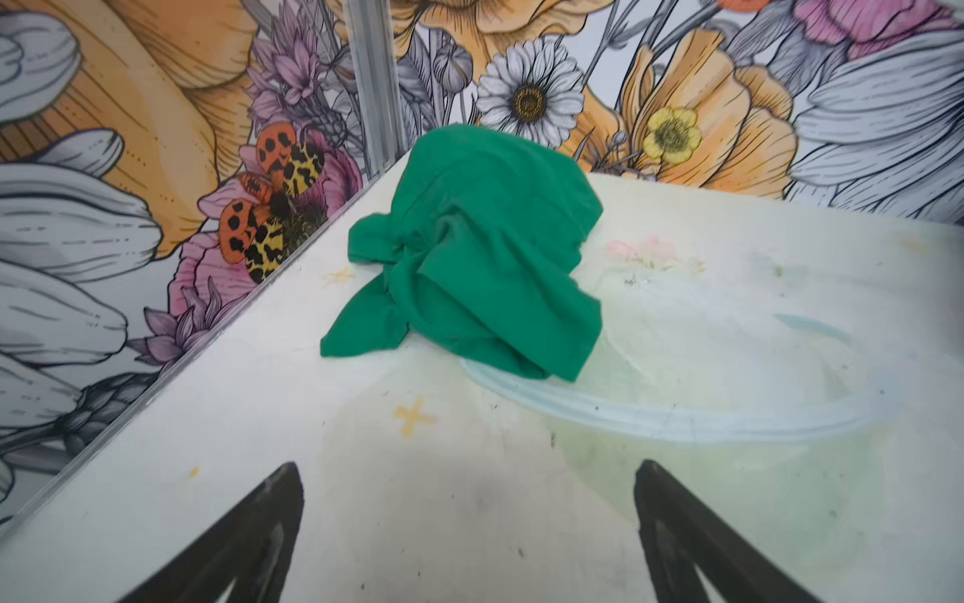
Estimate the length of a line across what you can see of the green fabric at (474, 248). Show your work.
Actual size ~ 17.6 cm
Edges: (349, 235), (580, 259)
Apparent size = sqrt((580 - 349)**2 + (259 - 235)**2) = 232 px
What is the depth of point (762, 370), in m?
0.218
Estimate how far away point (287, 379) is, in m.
0.211
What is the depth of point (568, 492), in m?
0.168
